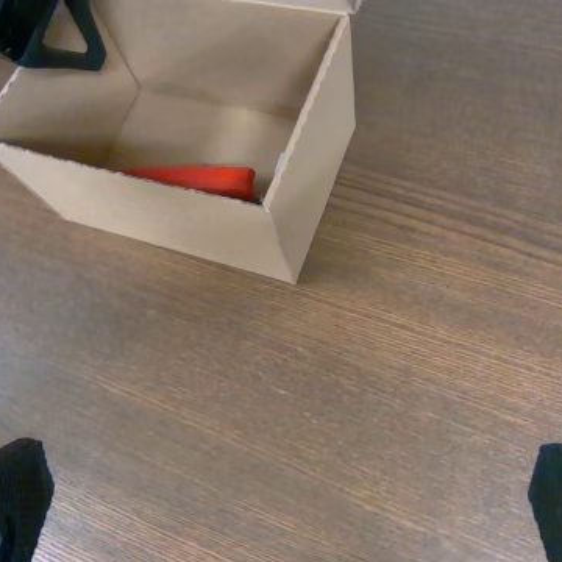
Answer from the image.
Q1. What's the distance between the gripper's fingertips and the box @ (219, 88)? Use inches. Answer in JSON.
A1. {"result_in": 13.8}

